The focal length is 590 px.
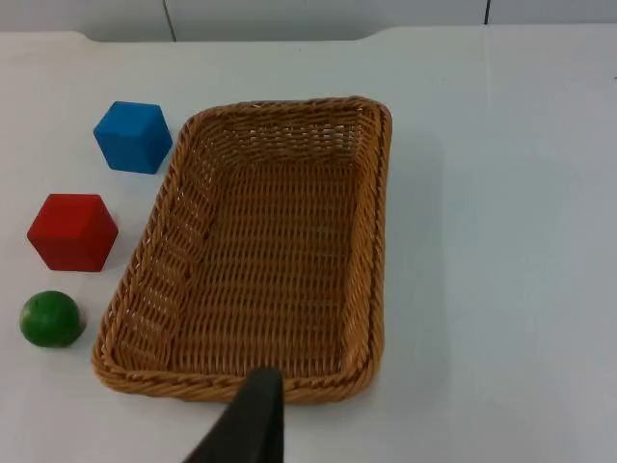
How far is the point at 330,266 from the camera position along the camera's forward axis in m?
0.480

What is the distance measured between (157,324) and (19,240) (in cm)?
20.0

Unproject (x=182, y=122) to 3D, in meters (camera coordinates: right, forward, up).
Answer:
(-0.135, 0.641, 0.136)

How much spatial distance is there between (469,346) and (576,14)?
470 mm

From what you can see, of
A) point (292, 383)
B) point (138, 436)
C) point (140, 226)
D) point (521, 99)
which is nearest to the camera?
point (292, 383)

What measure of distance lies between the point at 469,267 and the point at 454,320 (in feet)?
0.177

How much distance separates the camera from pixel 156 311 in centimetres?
43.9

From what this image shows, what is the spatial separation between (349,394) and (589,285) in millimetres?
220

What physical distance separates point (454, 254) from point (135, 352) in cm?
26.2

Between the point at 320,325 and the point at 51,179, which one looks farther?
the point at 51,179

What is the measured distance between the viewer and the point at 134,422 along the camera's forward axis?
419mm

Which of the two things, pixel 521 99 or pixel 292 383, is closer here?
pixel 292 383

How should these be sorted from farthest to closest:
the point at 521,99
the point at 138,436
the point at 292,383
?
1. the point at 521,99
2. the point at 138,436
3. the point at 292,383

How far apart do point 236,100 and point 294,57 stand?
10.2cm

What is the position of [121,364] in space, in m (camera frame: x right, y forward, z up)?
(-0.124, 0.396, -0.078)

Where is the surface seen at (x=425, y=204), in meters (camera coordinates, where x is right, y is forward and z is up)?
(0.106, 0.528, 0.040)

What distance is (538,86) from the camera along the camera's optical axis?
0.624 meters

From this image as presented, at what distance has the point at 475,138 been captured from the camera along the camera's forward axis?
0.580 metres

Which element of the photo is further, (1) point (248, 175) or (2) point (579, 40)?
(2) point (579, 40)

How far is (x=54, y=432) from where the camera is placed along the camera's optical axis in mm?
420

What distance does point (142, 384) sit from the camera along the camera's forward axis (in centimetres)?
37.3

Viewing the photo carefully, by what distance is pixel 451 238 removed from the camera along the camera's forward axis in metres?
0.499

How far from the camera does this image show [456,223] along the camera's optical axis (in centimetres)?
50.9
